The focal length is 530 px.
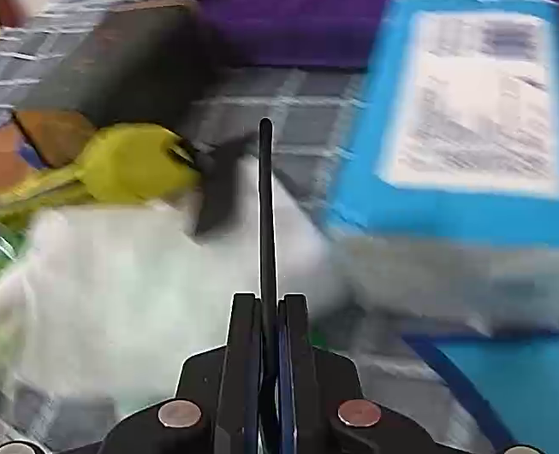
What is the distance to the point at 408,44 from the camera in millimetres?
227

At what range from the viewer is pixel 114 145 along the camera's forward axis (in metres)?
0.211

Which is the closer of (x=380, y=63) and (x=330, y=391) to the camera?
(x=330, y=391)

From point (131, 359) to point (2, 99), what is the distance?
361 mm

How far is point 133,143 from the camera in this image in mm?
220

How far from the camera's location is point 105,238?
0.209m

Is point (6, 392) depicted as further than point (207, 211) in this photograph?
Yes

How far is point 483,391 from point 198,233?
122mm

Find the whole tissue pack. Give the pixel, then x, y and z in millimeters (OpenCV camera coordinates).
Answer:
(470,157), at (67, -23, 177)

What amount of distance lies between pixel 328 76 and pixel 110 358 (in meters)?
0.218

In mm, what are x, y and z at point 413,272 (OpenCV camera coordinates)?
(47, 16, 182)

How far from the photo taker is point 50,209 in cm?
22.2

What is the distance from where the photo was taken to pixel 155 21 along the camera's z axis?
30.5 cm

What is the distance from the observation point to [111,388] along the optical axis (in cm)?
18.9

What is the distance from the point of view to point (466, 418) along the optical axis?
0.171 meters

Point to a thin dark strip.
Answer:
(268, 225)

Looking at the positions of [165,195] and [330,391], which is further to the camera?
[165,195]

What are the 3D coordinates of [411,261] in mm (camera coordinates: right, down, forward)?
(45, 12, 176)

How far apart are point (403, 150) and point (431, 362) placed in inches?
3.14
